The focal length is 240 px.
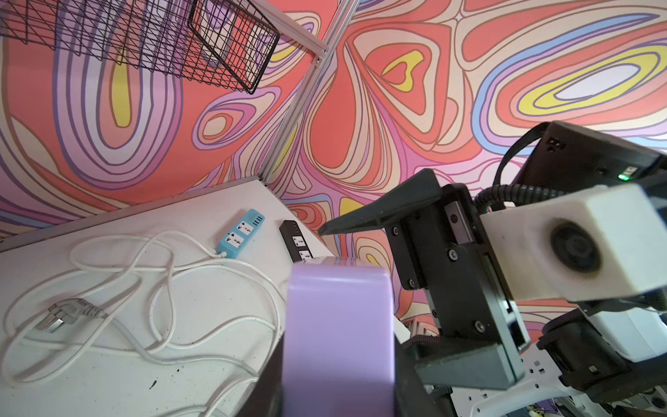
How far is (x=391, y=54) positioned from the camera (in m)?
0.630

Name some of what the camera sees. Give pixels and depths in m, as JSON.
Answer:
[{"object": "blue power strip", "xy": [241, 233], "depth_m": 0.596}]

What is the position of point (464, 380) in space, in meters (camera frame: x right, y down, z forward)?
(0.070, 0.086, 0.126)

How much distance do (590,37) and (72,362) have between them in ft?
3.371

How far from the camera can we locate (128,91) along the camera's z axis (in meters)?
0.391

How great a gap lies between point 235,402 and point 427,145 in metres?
0.685

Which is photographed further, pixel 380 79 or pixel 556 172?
pixel 380 79

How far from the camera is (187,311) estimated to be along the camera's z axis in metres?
0.436

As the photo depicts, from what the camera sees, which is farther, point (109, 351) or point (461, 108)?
point (461, 108)

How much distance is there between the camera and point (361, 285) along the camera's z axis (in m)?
0.072

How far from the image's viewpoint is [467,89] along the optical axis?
577mm

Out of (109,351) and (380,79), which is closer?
(109,351)

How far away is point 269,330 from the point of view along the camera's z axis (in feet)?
1.630

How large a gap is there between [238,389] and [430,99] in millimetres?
696

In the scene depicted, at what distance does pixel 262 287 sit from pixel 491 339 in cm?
50.8

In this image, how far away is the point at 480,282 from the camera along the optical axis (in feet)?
0.464

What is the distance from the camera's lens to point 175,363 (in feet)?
1.234

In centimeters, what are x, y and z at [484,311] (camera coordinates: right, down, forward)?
(9.0, 5.7, 14.0)
